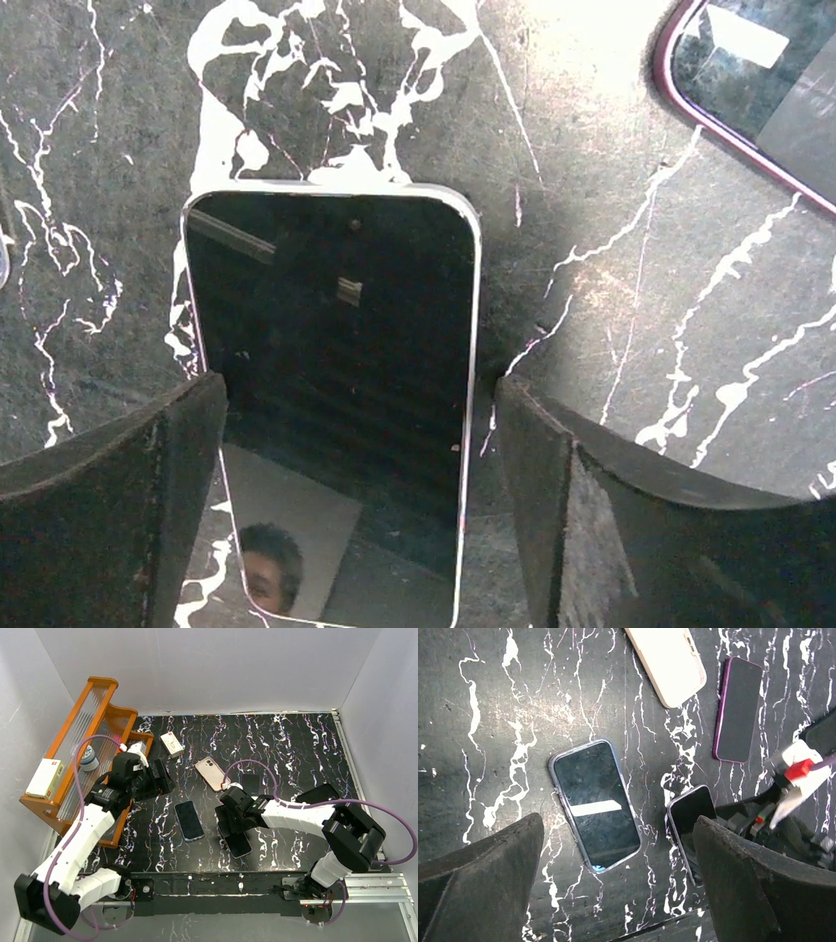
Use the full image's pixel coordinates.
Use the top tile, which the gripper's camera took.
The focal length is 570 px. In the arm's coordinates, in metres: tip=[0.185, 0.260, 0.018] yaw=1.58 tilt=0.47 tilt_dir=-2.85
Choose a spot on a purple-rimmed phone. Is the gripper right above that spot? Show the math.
Purple-rimmed phone: pixel (826, 105)
Spot straight below the gripper: (358, 384)
Offset right in the image ≈ 0.094 m
Offset up in the image ≈ 0.071 m
Image right, in the arm's axes = (cos(yaw), sin(yaw)) = (cos(1.58), sin(1.58)) = (-0.009, 1.000)
Image up, in the arm's axes = (-sin(yaw), cos(yaw)) = (-1.000, -0.009)
Move = offset right * image right + offset up * image up = 0.094 * (-0.009, 1.000) + 0.071 * (-1.000, -0.009) = (-0.072, 0.093) m
New position = tip + move = (0.185, 0.260) + (-0.072, 0.093) = (0.113, 0.353) m
Distance to move = sqrt((-0.072)^2 + 0.093^2) = 0.118 m
Lined up (within 0.02 m)? 0.118 >= 0.02, so no
